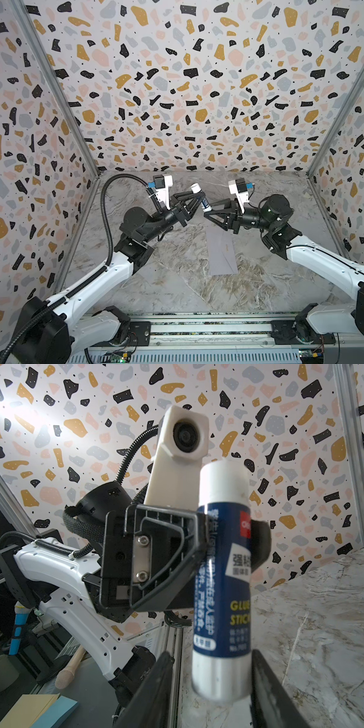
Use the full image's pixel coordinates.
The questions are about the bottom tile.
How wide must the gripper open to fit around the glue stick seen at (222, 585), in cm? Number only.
2.3
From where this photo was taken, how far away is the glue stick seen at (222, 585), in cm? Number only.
7.9
